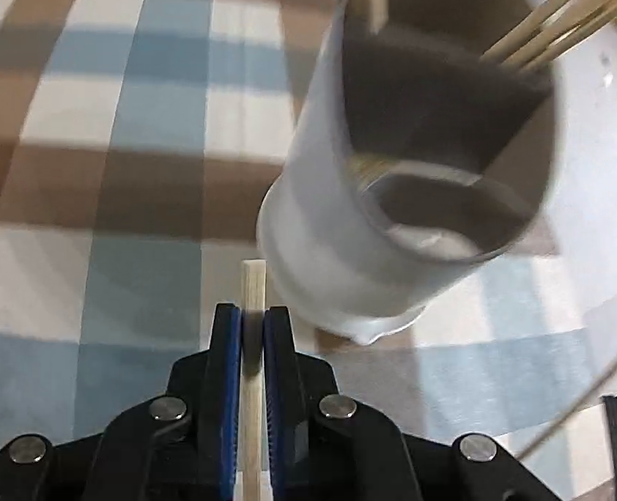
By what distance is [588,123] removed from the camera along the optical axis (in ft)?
3.979

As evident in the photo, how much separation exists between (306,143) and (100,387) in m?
0.154

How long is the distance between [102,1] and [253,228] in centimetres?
26.0

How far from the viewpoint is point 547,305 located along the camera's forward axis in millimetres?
321

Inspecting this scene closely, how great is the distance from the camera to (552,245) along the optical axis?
35.4 centimetres

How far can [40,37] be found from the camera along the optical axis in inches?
11.37

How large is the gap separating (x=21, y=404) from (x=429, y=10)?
27.2 cm

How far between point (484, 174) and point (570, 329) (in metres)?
0.194

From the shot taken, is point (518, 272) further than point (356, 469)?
Yes

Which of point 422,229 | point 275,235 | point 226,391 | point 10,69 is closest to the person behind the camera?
point 226,391

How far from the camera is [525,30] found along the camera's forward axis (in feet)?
0.558

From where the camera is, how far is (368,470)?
0.067 meters

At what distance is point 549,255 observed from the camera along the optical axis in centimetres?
34.7

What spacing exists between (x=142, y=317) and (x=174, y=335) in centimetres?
1.9

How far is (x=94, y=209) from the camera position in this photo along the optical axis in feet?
0.800

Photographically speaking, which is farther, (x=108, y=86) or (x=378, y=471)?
(x=108, y=86)

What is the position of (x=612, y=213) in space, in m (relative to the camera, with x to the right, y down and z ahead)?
(0.835, -0.078, 1.030)

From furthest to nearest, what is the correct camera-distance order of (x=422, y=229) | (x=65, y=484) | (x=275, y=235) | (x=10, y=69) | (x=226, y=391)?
(x=10, y=69)
(x=275, y=235)
(x=422, y=229)
(x=226, y=391)
(x=65, y=484)

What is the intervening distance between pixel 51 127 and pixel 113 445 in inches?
10.31

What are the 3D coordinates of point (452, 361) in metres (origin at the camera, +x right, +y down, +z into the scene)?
(0.092, 0.071, 0.273)

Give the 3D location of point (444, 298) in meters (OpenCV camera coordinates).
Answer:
(0.091, 0.033, 0.292)

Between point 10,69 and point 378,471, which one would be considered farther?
point 10,69

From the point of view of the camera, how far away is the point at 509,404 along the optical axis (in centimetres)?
27.1
